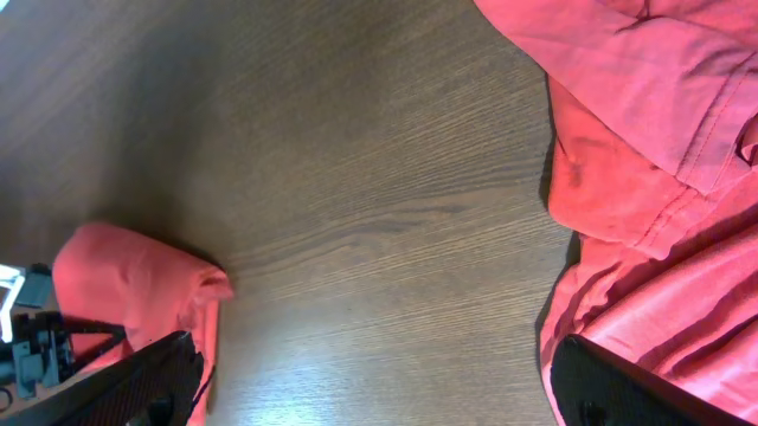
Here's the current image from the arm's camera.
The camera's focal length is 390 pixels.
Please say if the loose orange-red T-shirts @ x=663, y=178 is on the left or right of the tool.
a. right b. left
a
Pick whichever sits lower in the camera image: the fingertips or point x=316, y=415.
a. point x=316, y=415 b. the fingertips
a
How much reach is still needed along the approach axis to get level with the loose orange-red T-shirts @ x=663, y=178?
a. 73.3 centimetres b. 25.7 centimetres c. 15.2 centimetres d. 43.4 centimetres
c
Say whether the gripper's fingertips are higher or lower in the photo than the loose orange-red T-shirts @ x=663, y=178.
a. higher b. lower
b
